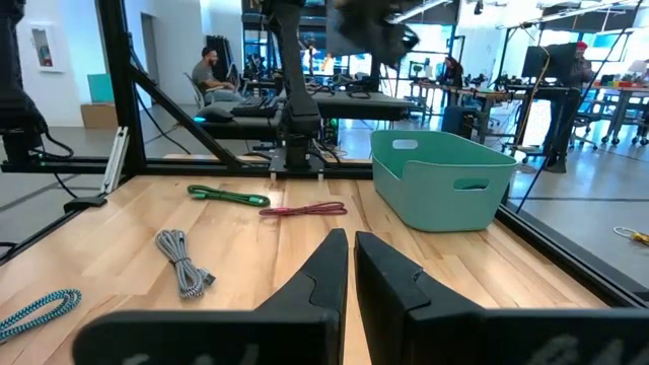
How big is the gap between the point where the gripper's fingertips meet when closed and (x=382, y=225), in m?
0.446

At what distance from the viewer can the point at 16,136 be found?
691mm

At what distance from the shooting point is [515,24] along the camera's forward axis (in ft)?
15.938

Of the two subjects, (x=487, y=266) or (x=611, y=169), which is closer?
(x=487, y=266)

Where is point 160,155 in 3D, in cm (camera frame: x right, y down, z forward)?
(-40.5, -7.2, 82.3)

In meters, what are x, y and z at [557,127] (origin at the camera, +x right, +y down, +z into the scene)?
(2.972, -0.723, 4.122)

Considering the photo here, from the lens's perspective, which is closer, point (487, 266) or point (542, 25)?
point (487, 266)

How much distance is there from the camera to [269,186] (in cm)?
69.4

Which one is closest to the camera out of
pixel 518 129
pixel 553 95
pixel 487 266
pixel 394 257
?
pixel 394 257

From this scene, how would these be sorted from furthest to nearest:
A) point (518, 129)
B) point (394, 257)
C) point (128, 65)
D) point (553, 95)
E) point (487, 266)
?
point (518, 129)
point (553, 95)
point (128, 65)
point (487, 266)
point (394, 257)

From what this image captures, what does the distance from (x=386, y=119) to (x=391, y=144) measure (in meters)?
0.404

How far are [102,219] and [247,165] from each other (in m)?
0.308

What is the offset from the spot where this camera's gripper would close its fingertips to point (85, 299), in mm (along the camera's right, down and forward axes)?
(-263, 104, 238)

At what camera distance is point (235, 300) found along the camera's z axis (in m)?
0.357

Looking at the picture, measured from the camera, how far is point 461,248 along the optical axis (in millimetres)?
483

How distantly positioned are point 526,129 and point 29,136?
536.5 cm

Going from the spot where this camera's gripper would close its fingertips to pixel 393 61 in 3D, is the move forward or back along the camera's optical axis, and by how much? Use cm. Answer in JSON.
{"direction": "forward", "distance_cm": 32.5}

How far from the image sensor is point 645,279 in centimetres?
196.6

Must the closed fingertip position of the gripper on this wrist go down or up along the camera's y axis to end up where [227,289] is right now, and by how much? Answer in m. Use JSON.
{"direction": "down", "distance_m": 0.101}

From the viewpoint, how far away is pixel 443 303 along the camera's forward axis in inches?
2.40

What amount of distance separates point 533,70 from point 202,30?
202.14 inches

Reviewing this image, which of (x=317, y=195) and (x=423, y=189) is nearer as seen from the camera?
(x=423, y=189)

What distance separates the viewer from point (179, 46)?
18.501ft

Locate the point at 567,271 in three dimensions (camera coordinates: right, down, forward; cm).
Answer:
(32.8, 11.6, 43.6)

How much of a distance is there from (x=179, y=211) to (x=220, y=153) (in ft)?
0.670

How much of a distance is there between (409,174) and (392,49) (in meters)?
0.186

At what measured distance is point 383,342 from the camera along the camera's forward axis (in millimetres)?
73
